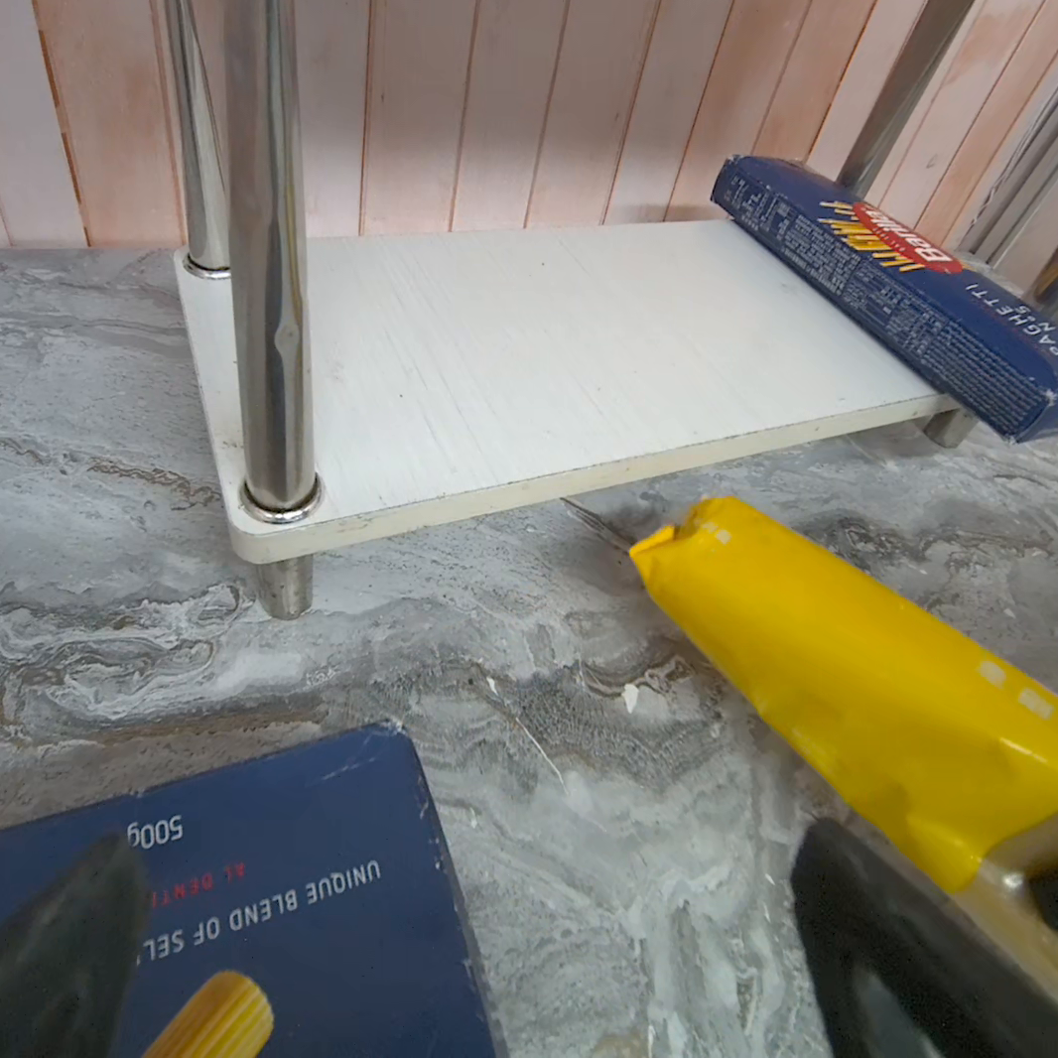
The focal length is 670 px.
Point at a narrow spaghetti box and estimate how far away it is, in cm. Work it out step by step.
Location: (959, 328)
Opposite edges: (880, 342), (944, 251)
Size in pixels = √((944 − 880)² + (342 − 251)²) = 111 px
True size ≈ 6.4 cm
Depth = focal length × true size ÷ size in pixels = 670 × 6.4 ÷ 111 = 38.6 cm
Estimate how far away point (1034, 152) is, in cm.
70.2
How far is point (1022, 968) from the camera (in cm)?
20.5
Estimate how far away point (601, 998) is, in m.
0.217
